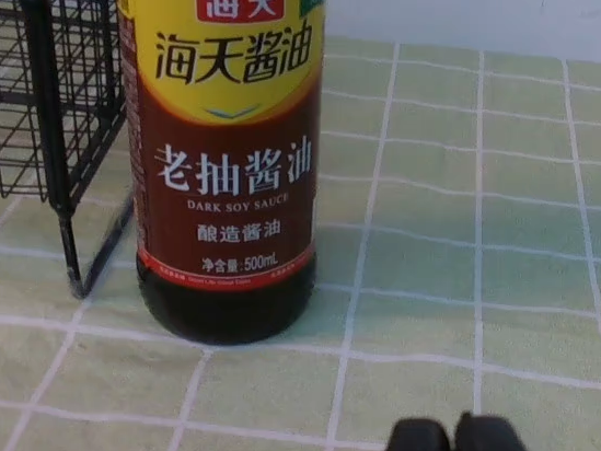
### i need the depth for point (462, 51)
The z-distance from the camera to point (462, 51) is 57.5 centimeters.

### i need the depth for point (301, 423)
The z-distance from the camera to point (301, 423) is 33.2 centimeters.

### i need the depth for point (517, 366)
The z-distance from the camera to point (517, 366) is 35.3 centimeters.

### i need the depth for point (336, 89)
The z-distance from the camera to point (336, 89) is 53.3 centimeters.

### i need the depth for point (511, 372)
The z-distance from the camera to point (511, 372) is 35.1 centimeters.

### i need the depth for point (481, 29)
The z-distance from the camera to point (481, 29) is 56.8 centimeters.

